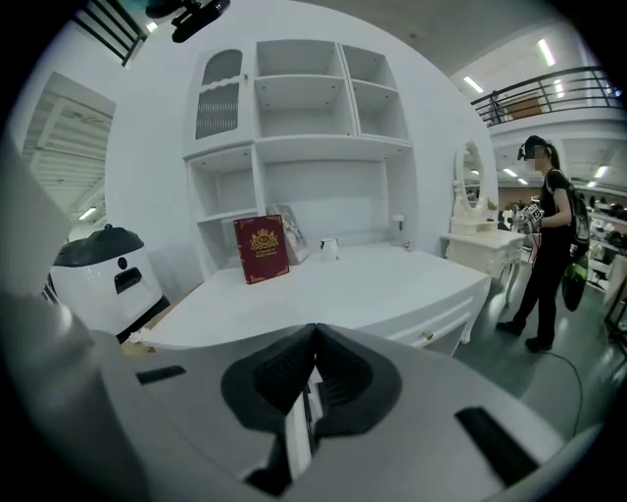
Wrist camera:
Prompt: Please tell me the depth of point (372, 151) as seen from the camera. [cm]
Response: It's 64.0 cm away.

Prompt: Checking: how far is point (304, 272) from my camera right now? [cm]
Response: It's roughly 56.2 cm from the lens.

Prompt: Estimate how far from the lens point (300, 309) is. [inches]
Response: It's 13.1 in away.

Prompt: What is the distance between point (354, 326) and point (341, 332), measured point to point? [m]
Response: My estimate is 0.197 m.

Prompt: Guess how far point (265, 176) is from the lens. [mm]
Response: 698 mm or so.

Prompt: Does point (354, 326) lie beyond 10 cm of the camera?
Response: Yes

